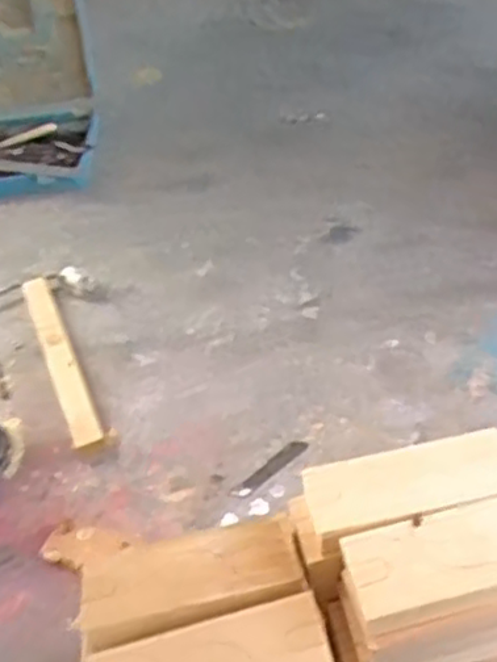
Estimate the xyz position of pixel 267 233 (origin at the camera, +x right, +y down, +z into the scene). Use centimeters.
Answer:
(3.0, -15.2, 128.5)

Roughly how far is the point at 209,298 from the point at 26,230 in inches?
15.83

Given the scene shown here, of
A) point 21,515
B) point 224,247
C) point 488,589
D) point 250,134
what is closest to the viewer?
point 488,589

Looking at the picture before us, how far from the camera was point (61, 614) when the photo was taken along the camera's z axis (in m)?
0.82

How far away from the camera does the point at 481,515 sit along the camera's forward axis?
64.4 cm

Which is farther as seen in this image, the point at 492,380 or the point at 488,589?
the point at 492,380

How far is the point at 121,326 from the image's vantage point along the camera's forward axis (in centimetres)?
115.1

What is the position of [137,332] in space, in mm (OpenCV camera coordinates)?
(-151, 3, 1136)

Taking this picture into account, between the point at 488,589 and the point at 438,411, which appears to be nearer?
the point at 488,589

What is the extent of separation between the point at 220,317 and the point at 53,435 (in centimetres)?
28.0

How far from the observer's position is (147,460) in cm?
94.9

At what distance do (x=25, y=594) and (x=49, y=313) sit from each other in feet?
1.44

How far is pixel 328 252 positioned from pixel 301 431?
1.189 ft

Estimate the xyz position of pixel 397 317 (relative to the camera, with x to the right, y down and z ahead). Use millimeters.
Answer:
(198, -18, 1084)

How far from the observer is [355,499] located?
0.67 meters

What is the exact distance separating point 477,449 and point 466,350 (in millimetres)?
331

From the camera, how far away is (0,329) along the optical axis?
1.20 metres

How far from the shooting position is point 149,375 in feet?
3.48

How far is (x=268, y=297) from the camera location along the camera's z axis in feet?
3.81

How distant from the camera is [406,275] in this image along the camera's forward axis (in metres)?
1.15

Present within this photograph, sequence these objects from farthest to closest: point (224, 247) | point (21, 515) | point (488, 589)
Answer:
point (224, 247) → point (21, 515) → point (488, 589)

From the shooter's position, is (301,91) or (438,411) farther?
(301,91)

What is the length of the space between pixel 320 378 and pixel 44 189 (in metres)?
0.68
